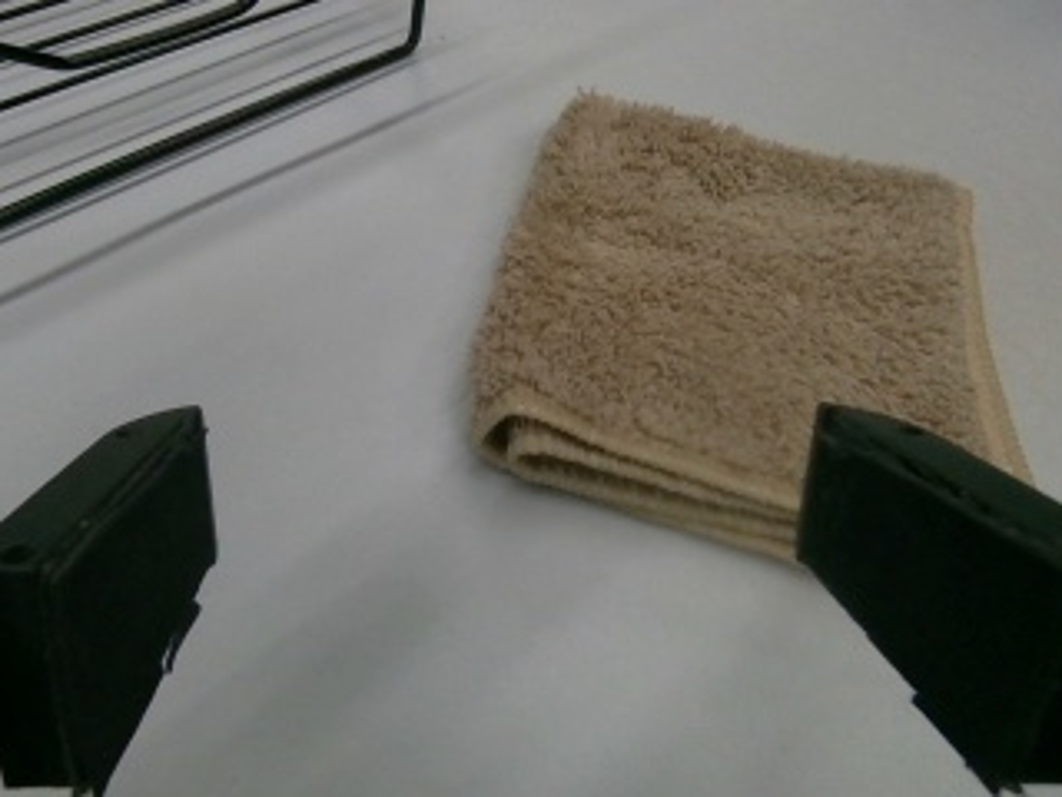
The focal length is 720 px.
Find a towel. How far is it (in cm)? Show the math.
Pixel: (738, 280)
Edge pixels: (497, 278), (1003, 401)
Size in pixels = √((1003 − 497)² + (401 − 278)²) = 521 px
Actual size ≈ 12.9 cm
Distance = focal length × actual size / size in pixels = 720 × 12.9 / 521 = 17.8 cm
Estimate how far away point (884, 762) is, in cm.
14.3
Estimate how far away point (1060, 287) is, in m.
0.220
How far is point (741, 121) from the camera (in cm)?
25.2
